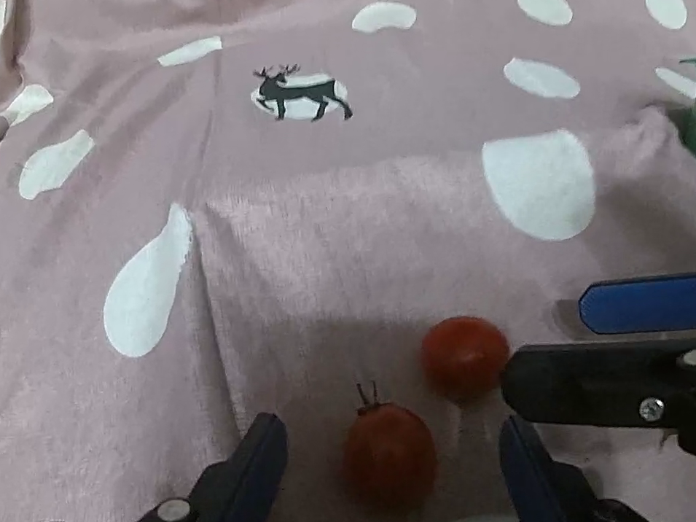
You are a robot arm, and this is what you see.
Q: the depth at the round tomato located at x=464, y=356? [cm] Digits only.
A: 14.5
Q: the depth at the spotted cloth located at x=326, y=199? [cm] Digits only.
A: 18.0
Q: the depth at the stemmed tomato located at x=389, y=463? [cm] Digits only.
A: 11.8
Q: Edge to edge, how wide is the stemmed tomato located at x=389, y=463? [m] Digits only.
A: 0.028
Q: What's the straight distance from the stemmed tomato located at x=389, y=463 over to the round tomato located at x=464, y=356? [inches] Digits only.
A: 1.8
